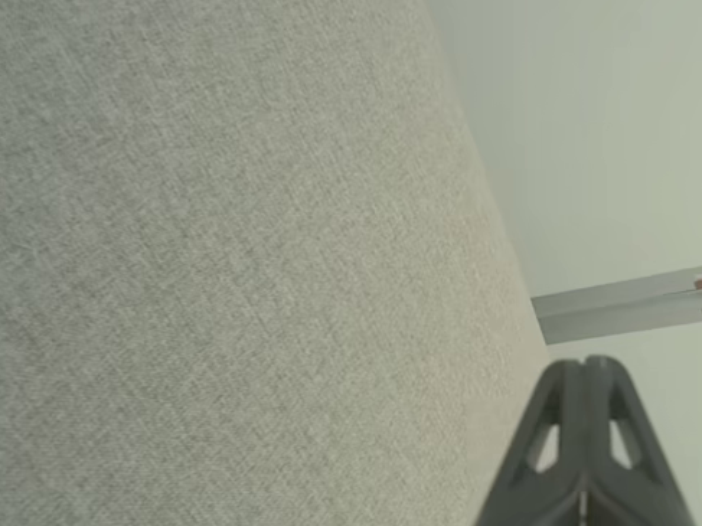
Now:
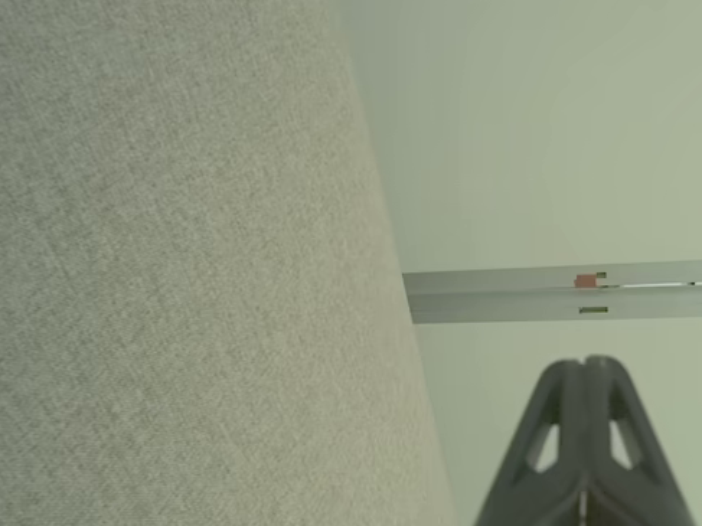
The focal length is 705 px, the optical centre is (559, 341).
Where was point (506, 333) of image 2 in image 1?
[633, 343]
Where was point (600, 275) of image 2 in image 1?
out of view
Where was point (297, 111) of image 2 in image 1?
[424, 158]
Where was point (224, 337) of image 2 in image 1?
[388, 365]
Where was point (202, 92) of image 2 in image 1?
[346, 154]
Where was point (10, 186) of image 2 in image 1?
[214, 253]
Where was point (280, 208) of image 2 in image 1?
[420, 246]
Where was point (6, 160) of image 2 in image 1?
[208, 233]
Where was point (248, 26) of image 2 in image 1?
[375, 90]
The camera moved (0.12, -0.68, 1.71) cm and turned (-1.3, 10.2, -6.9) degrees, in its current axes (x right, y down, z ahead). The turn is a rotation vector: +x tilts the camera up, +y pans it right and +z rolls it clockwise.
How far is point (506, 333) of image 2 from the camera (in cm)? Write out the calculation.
In image 1: (633, 343)
Lens distortion: small
Corrected for the turn = (633, 343) rotated by (1.3, -10.2, 6.9) degrees = (508, 328)
Parallax in y = 328 - 333 = -5 px, too small to triangulate
Estimated depth ≈ 86.8 cm
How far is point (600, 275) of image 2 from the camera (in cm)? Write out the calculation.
In image 1: out of view, so can't triangulate
Estimated depth ≈ 81.4 cm
